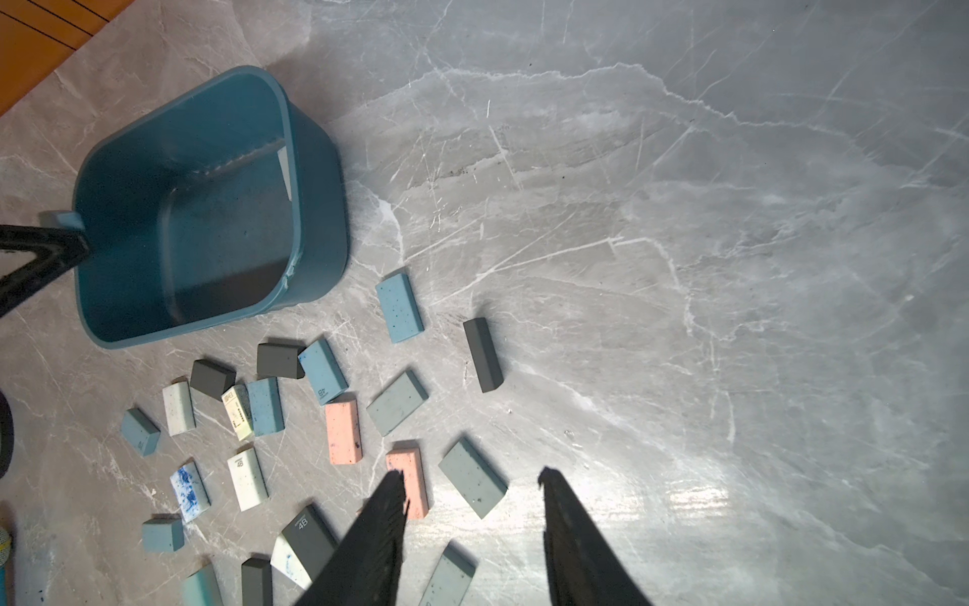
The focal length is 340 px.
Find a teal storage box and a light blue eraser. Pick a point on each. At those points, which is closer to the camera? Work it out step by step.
Teal storage box: pixel (210, 200), depth: about 33.0 cm
Light blue eraser: pixel (401, 316), depth: about 25.5 cm
Comparison: 25.5 < 33.0
Closer: light blue eraser
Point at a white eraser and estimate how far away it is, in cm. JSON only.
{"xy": [244, 463], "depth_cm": 29.8}
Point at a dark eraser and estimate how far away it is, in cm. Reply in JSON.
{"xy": [476, 326], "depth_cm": 22.2}
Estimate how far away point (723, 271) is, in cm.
20.0
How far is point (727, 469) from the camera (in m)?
0.20
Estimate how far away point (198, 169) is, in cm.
32.7
